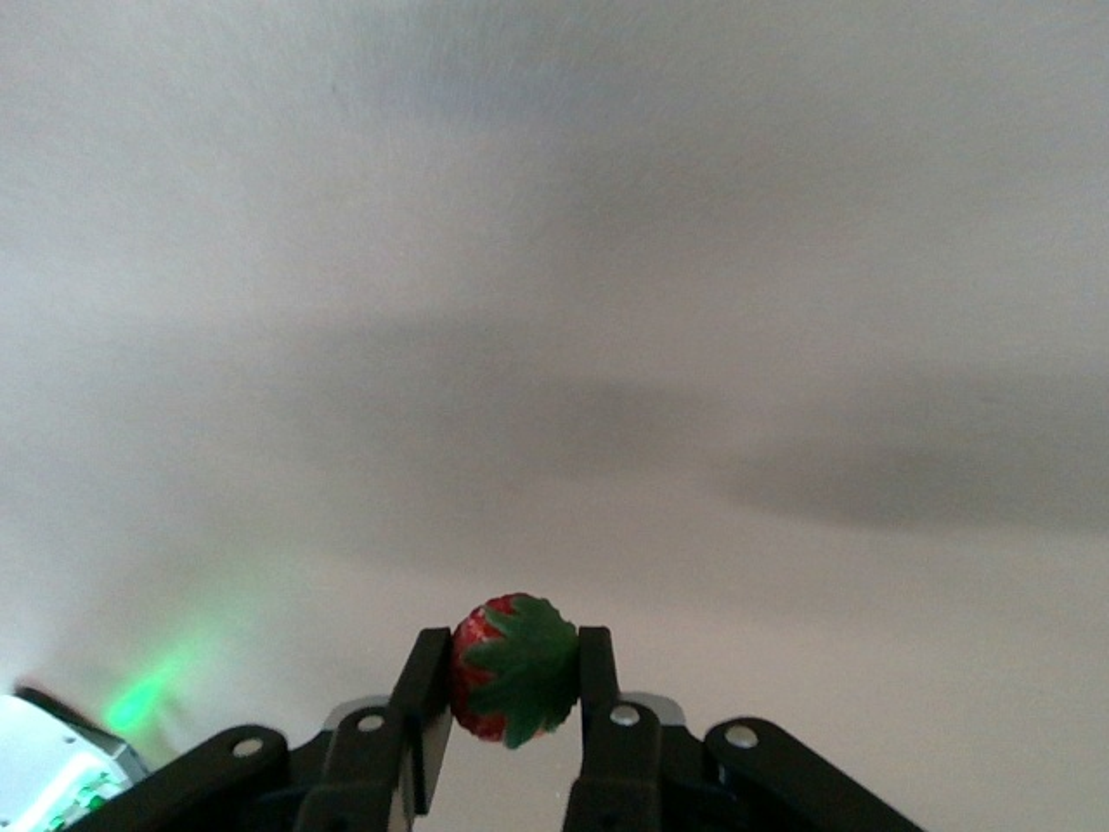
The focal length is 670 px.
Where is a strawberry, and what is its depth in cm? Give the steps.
Position in the image: (513, 649)
Edge pixels: (514, 593), (514, 747)
Apparent size = 747 − 593 = 154 px
True size ≈ 3.3 cm
Depth = focal length × true size ÷ apparent size = 670 × 3.3 ÷ 154 = 14.4 cm
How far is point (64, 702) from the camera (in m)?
0.673
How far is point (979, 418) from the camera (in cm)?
18.2
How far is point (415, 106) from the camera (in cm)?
18.7
